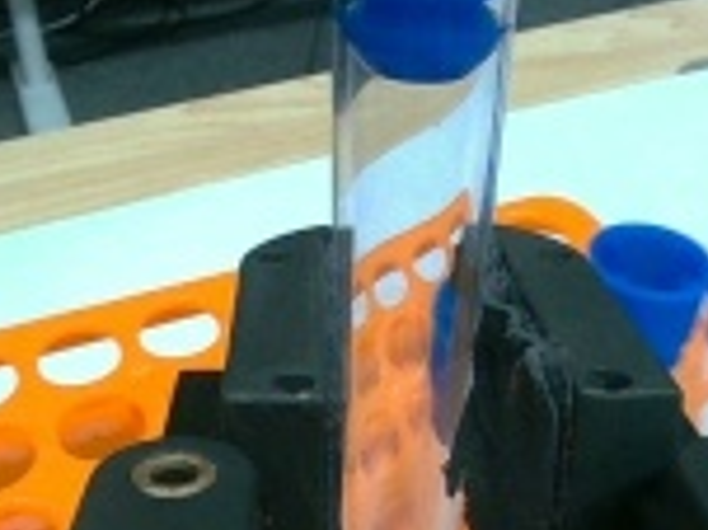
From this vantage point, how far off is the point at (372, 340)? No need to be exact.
3 inches
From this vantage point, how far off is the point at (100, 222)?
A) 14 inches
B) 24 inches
A
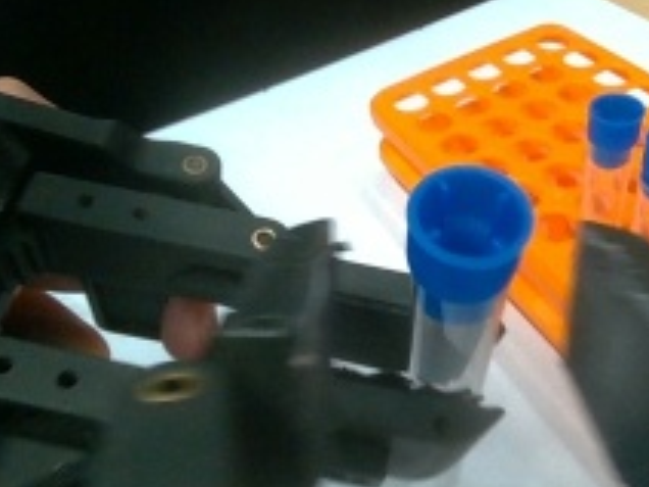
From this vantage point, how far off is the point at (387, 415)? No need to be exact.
4 inches
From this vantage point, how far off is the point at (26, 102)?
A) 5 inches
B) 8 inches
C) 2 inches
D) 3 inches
A
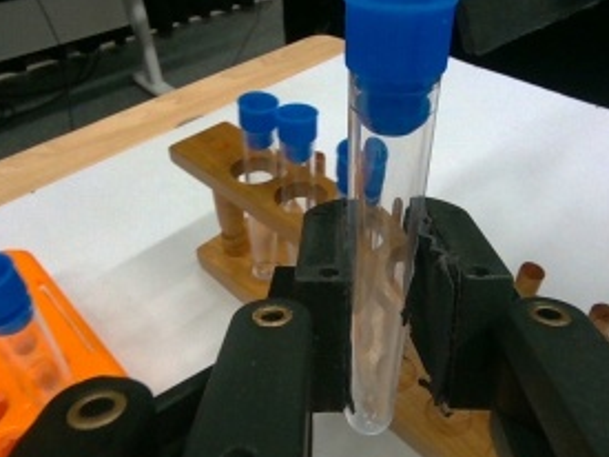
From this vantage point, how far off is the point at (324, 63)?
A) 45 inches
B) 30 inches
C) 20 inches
C
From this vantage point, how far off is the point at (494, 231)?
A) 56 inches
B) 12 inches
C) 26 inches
B
